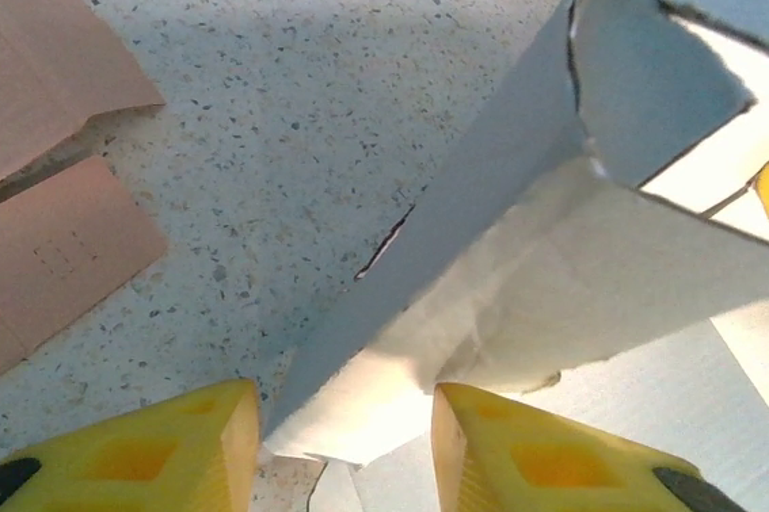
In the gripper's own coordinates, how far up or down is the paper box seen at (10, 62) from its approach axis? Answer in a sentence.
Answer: Measured in the wrist cam image, the paper box seen at (10, 62)'s vertical distance from the end effector's aim line is 0.047 metres up.
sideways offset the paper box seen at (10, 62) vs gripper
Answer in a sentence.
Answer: With respect to the gripper tips, the lateral displacement of the paper box seen at (10, 62) is 0.087 metres to the left.
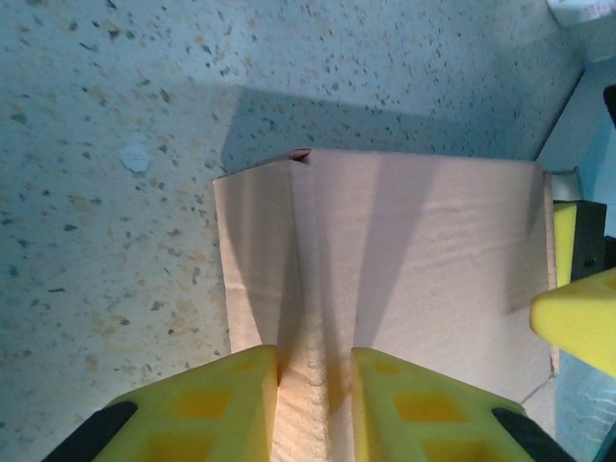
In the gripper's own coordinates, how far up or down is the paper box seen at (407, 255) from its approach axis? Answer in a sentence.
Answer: Measured in the wrist cam image, the paper box seen at (407, 255)'s vertical distance from the end effector's aim line is 0.016 metres up.
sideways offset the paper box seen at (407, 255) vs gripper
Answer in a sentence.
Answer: With respect to the gripper tips, the lateral displacement of the paper box seen at (407, 255) is 0.027 metres to the right.
